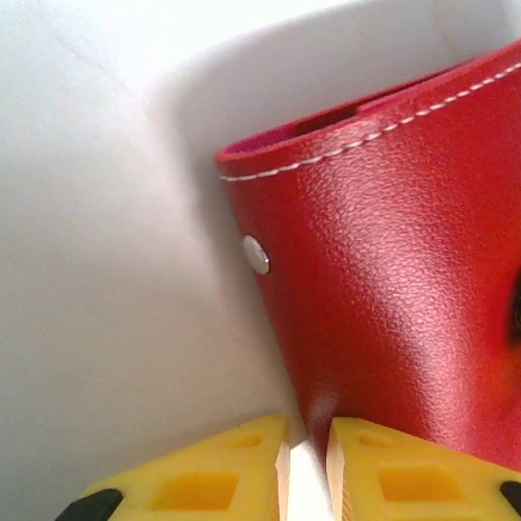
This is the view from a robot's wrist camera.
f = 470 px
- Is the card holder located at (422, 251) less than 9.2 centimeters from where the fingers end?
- Yes.
